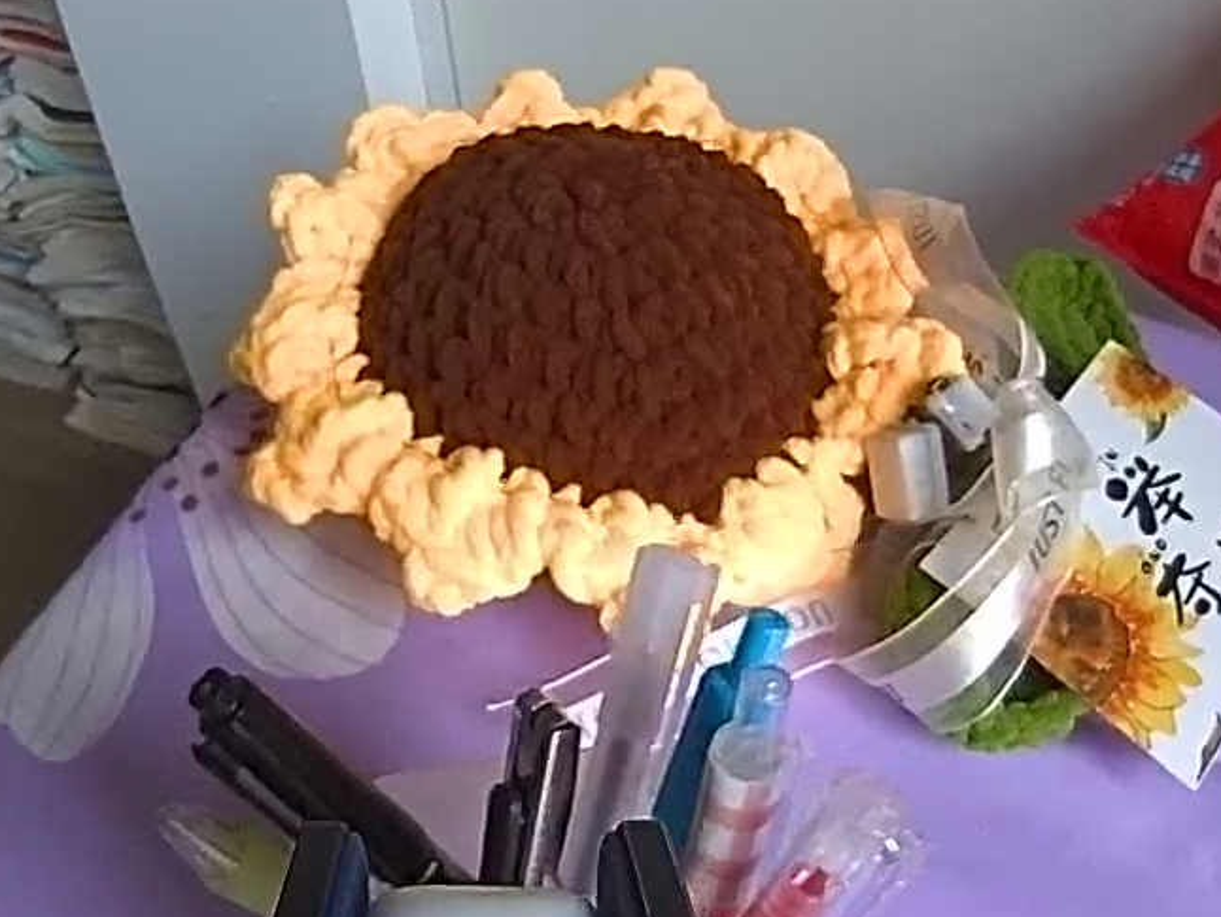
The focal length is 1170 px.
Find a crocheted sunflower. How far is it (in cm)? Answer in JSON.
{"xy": [539, 343], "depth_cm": 28.3}
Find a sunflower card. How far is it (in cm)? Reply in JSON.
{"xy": [1201, 530], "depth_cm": 26.8}
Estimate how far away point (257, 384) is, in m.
0.317
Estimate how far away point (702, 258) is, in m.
0.286
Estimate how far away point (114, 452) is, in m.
1.144
